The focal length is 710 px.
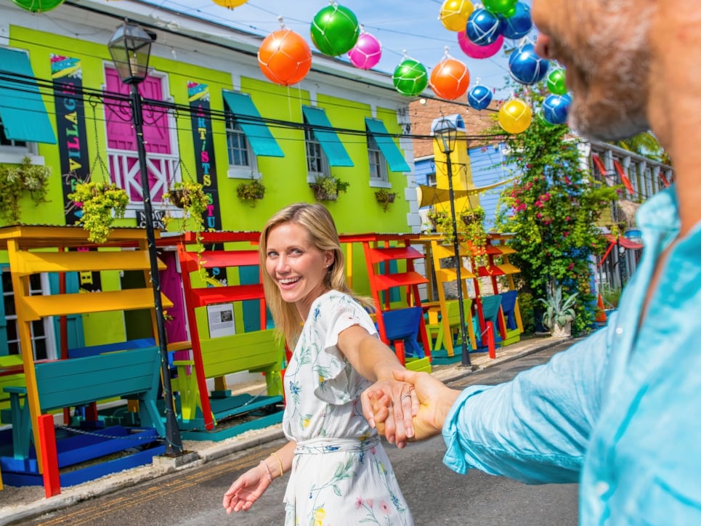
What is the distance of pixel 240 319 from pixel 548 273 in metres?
9.31

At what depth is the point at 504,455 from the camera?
1.27 metres

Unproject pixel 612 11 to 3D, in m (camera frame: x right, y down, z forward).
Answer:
(0.31, -0.29, 0.83)

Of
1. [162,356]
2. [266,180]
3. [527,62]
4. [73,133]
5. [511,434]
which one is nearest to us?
[511,434]

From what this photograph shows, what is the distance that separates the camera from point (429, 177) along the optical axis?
30.6 metres

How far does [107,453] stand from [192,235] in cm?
304

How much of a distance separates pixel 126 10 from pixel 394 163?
8.55m

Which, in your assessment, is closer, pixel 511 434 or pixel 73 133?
pixel 511 434

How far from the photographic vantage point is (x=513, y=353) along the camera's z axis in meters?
16.5

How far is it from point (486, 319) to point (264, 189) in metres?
6.37

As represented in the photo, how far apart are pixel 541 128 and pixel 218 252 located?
41.7ft

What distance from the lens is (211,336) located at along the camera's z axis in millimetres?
15280

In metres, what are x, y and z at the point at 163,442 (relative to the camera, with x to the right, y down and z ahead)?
(-2.49, 2.38, 9.41)

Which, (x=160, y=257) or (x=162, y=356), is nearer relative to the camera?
(x=162, y=356)

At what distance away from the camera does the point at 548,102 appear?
13.2m

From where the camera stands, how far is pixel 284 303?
2.98 meters

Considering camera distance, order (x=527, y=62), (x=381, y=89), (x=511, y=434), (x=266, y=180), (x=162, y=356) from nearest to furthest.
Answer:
(x=511, y=434) → (x=162, y=356) → (x=527, y=62) → (x=266, y=180) → (x=381, y=89)

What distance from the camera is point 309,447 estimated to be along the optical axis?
2.46 metres

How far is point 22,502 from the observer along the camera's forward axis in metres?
7.19

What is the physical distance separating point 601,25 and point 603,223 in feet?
100

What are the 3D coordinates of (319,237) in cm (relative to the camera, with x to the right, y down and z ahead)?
(-12, -10, 284)

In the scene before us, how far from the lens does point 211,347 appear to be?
9960 mm

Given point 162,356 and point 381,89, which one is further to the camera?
point 381,89
